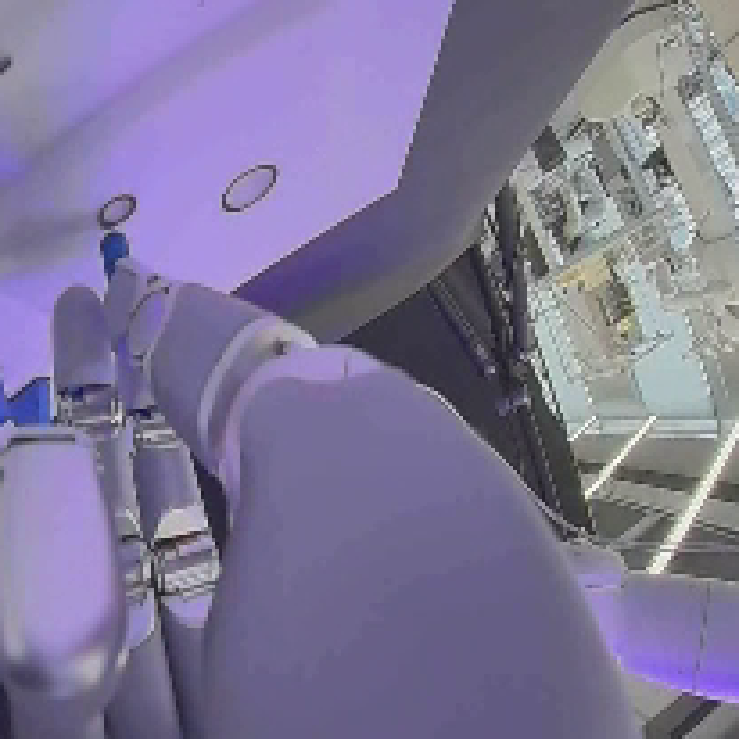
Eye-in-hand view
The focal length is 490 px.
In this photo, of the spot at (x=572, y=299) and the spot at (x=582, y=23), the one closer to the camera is the spot at (x=582, y=23).
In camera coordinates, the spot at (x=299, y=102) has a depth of 151 mm.
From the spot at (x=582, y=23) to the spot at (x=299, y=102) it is 168 mm.
